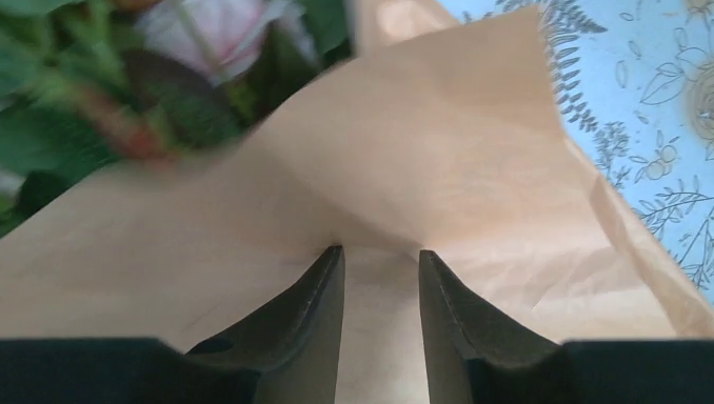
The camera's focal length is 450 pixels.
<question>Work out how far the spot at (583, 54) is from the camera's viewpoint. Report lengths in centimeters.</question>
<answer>20.0 centimeters.</answer>
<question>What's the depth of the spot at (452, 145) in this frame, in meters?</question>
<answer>0.146 meters.</answer>
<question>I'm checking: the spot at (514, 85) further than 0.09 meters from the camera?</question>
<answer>Yep.</answer>
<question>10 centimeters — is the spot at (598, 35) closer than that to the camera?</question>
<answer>Nope.</answer>
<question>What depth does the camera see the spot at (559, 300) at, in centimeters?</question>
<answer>16.3 centimeters.</answer>
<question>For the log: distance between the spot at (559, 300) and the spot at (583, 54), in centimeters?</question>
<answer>11.5 centimeters.</answer>
